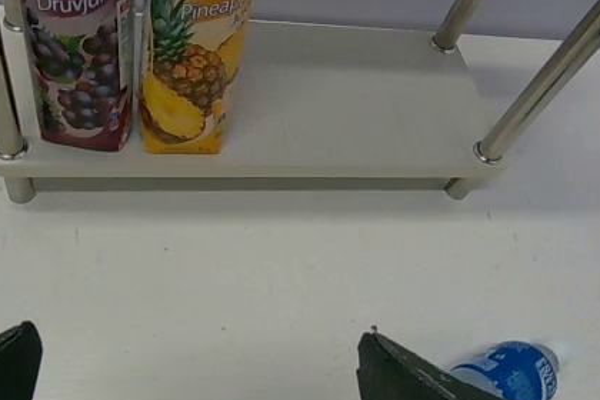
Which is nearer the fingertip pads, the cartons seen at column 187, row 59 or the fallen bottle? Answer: It's the cartons.
